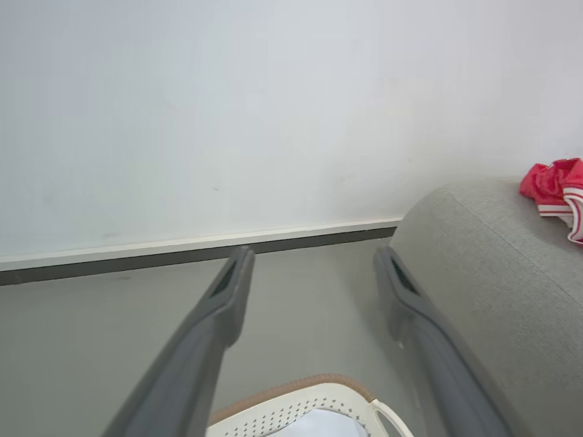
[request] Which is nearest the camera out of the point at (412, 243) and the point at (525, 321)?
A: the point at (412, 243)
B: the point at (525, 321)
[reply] B
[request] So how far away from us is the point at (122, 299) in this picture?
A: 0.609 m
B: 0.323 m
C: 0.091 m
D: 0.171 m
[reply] A
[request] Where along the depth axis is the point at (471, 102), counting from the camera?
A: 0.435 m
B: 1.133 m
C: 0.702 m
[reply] C
